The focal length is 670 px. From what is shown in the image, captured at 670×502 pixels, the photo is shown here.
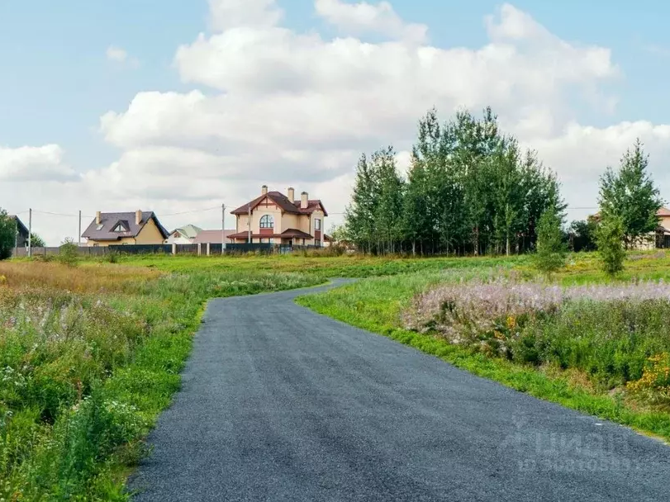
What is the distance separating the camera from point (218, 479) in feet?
21.8

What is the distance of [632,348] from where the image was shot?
12.1 m

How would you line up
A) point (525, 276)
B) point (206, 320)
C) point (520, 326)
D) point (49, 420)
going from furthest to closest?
1. point (525, 276)
2. point (206, 320)
3. point (520, 326)
4. point (49, 420)

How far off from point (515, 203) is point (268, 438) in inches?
2444

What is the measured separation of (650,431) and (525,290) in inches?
303

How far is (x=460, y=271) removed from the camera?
38.9 m

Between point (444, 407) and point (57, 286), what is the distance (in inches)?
825

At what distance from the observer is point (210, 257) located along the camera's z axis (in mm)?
72477

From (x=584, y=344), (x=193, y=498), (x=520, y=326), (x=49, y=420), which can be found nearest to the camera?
(x=193, y=498)

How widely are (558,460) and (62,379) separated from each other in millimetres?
6784

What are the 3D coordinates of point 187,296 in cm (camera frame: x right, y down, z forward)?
(-728, 227, 3301)

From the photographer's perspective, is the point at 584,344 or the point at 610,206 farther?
the point at 610,206

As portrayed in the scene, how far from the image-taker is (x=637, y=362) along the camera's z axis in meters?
11.4

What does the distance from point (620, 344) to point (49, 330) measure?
10.3 metres

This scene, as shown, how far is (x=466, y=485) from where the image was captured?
6.55 meters

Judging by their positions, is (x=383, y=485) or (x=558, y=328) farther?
(x=558, y=328)

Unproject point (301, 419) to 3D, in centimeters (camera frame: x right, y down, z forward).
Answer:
(-47, 230, 921)

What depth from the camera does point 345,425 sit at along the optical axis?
8915 mm

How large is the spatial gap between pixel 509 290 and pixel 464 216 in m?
53.2

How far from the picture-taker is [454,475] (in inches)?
269

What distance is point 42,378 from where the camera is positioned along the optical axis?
934cm

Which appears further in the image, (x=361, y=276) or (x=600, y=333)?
(x=361, y=276)

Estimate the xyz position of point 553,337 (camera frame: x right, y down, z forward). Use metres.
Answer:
(4.35, 1.72, 13.70)
